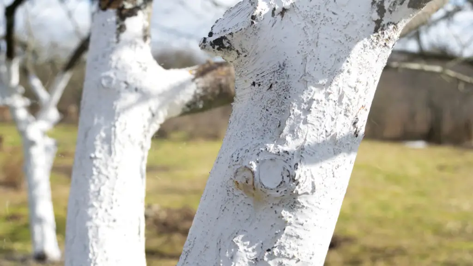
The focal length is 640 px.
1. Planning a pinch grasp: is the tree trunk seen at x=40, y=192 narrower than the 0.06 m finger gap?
Nope
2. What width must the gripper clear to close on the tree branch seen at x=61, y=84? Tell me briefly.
The tree branch seen at x=61, y=84: about 0.08 m.
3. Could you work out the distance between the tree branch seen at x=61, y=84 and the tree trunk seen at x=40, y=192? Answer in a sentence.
It comes to 0.77 m.
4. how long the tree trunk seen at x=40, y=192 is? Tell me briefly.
0.89 m, roughly.
